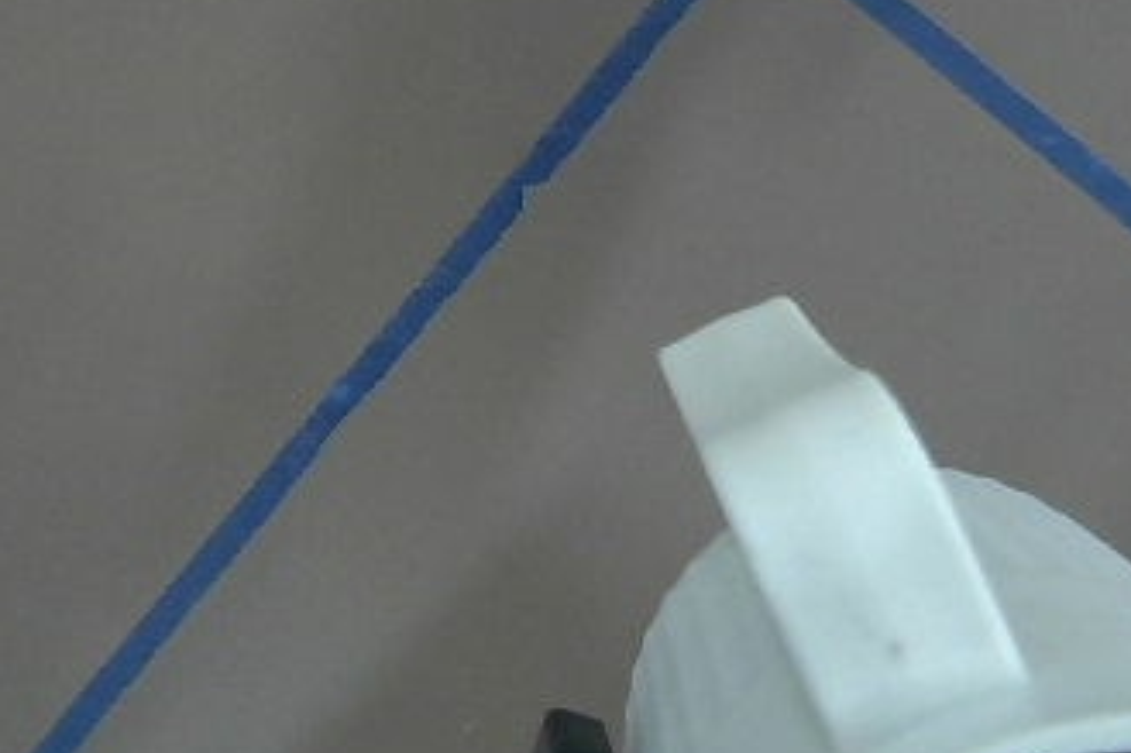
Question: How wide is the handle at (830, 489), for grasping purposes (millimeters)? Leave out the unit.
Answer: 20

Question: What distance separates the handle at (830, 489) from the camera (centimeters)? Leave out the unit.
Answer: 15.7

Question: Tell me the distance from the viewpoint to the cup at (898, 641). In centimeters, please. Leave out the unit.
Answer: 15.0

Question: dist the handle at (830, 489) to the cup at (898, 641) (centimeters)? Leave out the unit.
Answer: 1.6

